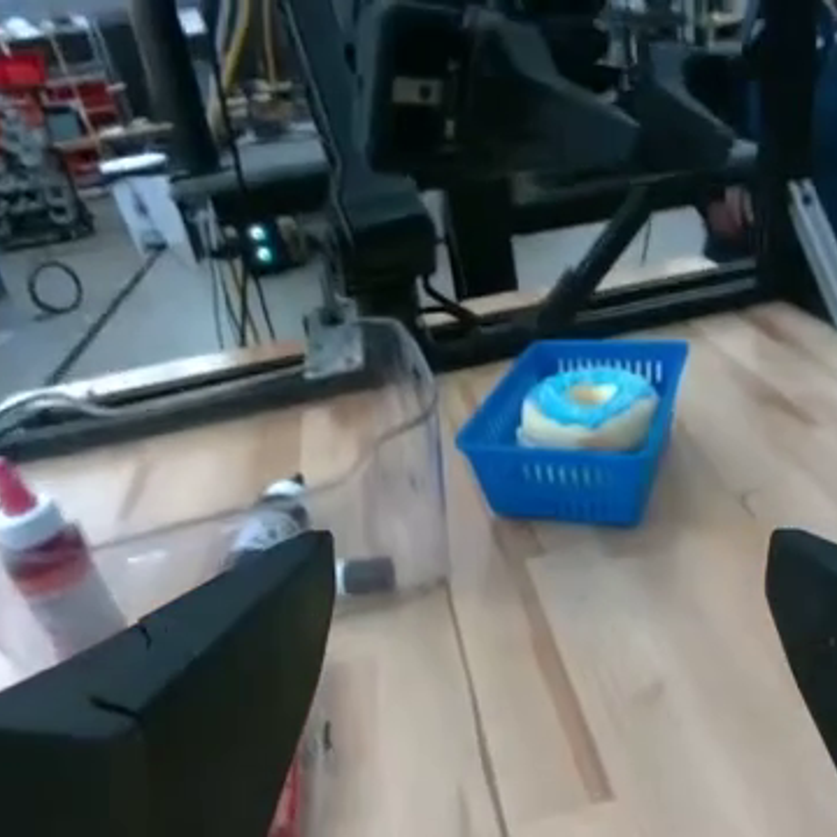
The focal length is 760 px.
the pale frosted doughnut at <584, 408> horizontal side vs hand = right
